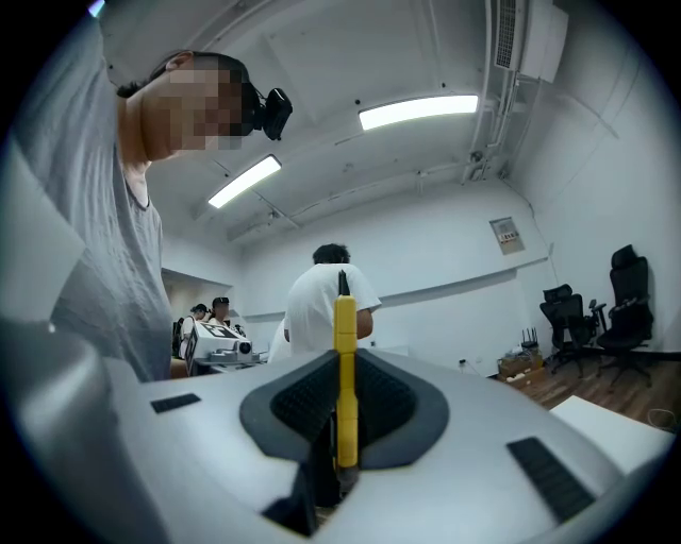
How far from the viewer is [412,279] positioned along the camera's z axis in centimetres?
212.5

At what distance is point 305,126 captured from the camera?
155.8 centimetres

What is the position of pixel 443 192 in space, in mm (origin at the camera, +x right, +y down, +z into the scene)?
(1545, -1241, 2196)

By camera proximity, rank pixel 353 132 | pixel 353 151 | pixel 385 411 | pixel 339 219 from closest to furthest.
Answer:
pixel 385 411
pixel 353 132
pixel 353 151
pixel 339 219

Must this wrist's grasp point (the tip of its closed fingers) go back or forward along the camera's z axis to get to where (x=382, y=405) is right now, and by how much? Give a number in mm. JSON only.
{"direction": "back", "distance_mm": 28}

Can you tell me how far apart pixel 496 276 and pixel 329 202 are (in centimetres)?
278.0

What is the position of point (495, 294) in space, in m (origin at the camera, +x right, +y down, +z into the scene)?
(2.044, 0.339, 1.724)

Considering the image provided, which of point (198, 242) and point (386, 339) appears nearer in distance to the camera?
point (386, 339)

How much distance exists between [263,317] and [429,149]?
401.1 centimetres

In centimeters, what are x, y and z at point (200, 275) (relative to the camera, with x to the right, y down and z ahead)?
(-275.3, 10.3, 241.6)

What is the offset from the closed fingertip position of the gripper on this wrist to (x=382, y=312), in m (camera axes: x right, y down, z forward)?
(0.518, 0.553, 2.099)

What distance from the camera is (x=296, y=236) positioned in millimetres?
2948

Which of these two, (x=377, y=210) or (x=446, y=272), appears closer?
(x=446, y=272)

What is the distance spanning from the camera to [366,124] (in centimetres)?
116.2

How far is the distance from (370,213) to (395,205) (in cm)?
41.4

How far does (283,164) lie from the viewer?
1753mm

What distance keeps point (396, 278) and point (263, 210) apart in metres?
2.641

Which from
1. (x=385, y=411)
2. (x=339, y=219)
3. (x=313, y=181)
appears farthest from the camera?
(x=339, y=219)

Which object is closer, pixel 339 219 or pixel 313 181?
pixel 313 181

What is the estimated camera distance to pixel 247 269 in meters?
3.227

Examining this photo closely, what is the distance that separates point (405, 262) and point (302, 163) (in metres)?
2.032

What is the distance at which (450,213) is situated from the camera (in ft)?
6.887

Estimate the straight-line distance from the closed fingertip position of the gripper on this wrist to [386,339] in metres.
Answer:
2.272

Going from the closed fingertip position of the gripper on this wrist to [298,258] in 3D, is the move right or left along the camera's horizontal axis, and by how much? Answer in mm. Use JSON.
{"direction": "left", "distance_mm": 858}

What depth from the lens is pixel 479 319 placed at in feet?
5.734

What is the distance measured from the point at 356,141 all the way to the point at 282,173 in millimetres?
1146

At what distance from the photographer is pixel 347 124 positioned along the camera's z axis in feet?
4.665
